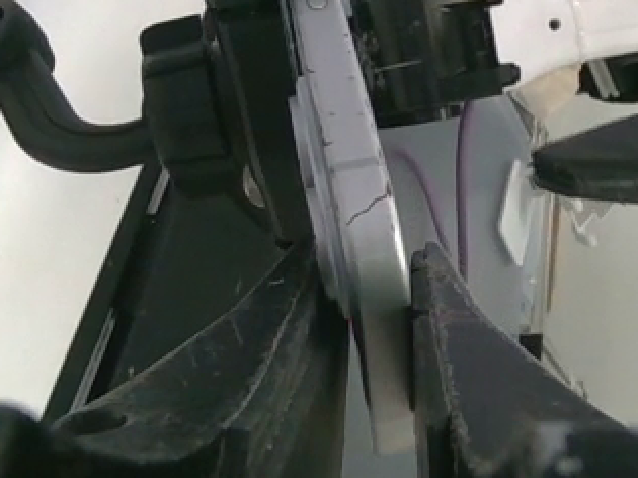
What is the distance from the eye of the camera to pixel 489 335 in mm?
98

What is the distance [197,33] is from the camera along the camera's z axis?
161 millimetres

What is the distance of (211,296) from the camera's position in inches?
19.42

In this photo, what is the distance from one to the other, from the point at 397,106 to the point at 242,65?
334mm

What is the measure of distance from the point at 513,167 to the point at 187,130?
0.792 meters

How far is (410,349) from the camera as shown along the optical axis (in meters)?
0.121

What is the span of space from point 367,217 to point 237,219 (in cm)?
40.2

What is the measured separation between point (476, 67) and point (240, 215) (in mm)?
160

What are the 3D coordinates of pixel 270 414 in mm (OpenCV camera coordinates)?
(-4, 16, 82)

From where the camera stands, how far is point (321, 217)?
0.407 feet

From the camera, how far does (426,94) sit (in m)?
0.468

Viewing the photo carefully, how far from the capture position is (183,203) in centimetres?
47.9

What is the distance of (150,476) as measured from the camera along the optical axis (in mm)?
46

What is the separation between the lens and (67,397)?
40.9 cm

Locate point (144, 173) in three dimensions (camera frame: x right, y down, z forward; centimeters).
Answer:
(-8.8, -3.5, 46.2)

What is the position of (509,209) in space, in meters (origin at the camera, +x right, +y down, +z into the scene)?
(0.198, -0.031, 0.897)

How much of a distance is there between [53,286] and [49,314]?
0.012 metres

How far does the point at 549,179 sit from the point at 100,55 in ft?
1.008
